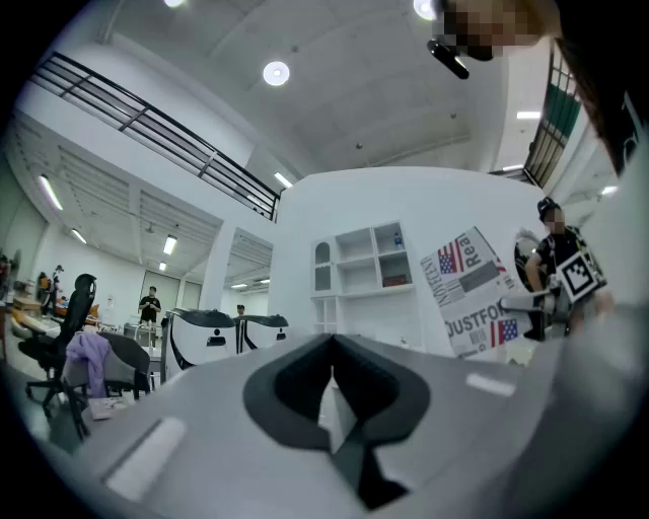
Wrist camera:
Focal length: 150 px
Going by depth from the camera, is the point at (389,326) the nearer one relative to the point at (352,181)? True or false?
True.
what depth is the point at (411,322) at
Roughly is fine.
About 125 cm.
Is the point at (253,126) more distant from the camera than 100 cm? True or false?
True.
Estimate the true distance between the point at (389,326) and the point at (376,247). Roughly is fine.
About 79 cm.
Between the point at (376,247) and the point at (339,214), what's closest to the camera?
The point at (376,247).
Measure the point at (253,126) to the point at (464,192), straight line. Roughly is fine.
About 474 cm.
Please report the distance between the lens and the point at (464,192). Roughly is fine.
About 135 cm.
